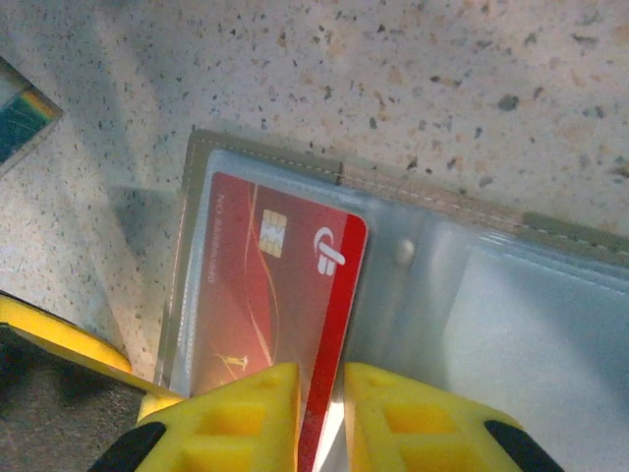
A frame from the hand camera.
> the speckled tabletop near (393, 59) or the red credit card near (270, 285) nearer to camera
speckled tabletop
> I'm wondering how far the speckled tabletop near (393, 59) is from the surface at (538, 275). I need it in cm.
5.9
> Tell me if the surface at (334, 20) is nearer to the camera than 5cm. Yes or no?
No
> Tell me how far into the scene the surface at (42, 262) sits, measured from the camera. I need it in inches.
8.9
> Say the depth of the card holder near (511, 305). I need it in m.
0.075
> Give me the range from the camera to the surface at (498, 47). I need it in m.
0.079
